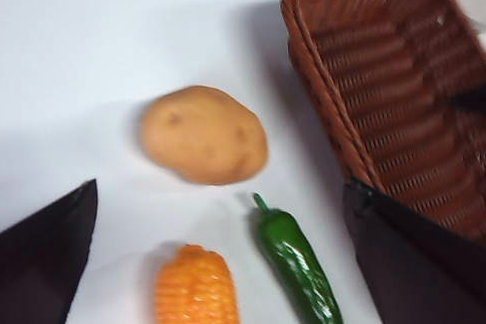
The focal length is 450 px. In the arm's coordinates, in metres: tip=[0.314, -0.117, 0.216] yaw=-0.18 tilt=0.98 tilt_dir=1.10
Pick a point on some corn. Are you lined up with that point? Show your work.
Corn: pixel (196, 303)
Going straight down, the gripper lands at: (100, 300)
Error right in the image ~ 0.042 m
Error up in the image ~ -0.007 m
Image right, in the arm's axes = (cos(yaw), sin(yaw)) = (cos(-0.18), sin(-0.18)) = (0.984, -0.179)
Image up, in the arm's axes = (-sin(yaw), cos(yaw)) = (0.179, 0.984)
Move = error right * image right + error up * image up = 0.042 * (0.984, -0.179) + (-0.007) * (0.179, 0.984) = (0.040, -0.014) m
Target = tip + move = (0.314, -0.117) + (0.040, -0.014) = (0.354, -0.131) m
Distance to move = sqrt(0.040**2 + (-0.014)**2) = 0.042 m
Lined up (within 0.02 m)? 0.042 >= 0.02, so no
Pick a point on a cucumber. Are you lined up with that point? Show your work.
Cucumber: pixel (299, 268)
Going straight down, the gripper lands at: (100, 300)
Error right in the image ~ 0.124 m
Error up in the image ~ 0.023 m
Image right, in the arm's axes = (cos(yaw), sin(yaw)) = (cos(-0.18), sin(-0.18)) = (0.984, -0.179)
Image up, in the arm's axes = (-sin(yaw), cos(yaw)) = (0.179, 0.984)
Move = error right * image right + error up * image up = 0.124 * (0.984, -0.179) + 0.023 * (0.179, 0.984) = (0.126, 0.000) m
Target = tip + move = (0.314, -0.117) + (0.126, 0.000) = (0.440, -0.117) m
Distance to move = sqrt(0.126**2 + 0.000**2) = 0.126 m
Lined up (within 0.02 m)? 0.126 >= 0.02, so no
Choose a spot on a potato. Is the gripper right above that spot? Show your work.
Potato: pixel (205, 135)
Going straight down, the gripper lands at: (100, 300)
Error right in the image ~ 0.042 m
Error up in the image ~ 0.092 m
Image right, in the arm's axes = (cos(yaw), sin(yaw)) = (cos(-0.18), sin(-0.18)) = (0.984, -0.179)
Image up, in the arm's axes = (-sin(yaw), cos(yaw)) = (0.179, 0.984)
Move = error right * image right + error up * image up = 0.042 * (0.984, -0.179) + 0.092 * (0.179, 0.984) = (0.058, 0.083) m
Target = tip + move = (0.314, -0.117) + (0.058, 0.083) = (0.372, -0.034) m
Distance to move = sqrt(0.058**2 + 0.083**2) = 0.101 m
Lined up (within 0.02 m)? 0.101 >= 0.02, so no
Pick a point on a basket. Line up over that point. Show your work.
Basket: pixel (395, 83)
Going straight down, the gripper lands at: (100, 300)
Error right in the image ~ 0.244 m
Error up in the image ~ 0.201 m
Image right, in the arm's axes = (cos(yaw), sin(yaw)) = (cos(-0.18), sin(-0.18)) = (0.984, -0.179)
Image up, in the arm's axes = (-sin(yaw), cos(yaw)) = (0.179, 0.984)
Move = error right * image right + error up * image up = 0.244 * (0.984, -0.179) + 0.201 * (0.179, 0.984) = (0.276, 0.154) m
Target = tip + move = (0.314, -0.117) + (0.276, 0.154) = (0.590, 0.037) m
Distance to move = sqrt(0.276**2 + 0.154**2) = 0.316 m
Lined up before the move (within 0.02 m)? 0.316 >= 0.02, so no
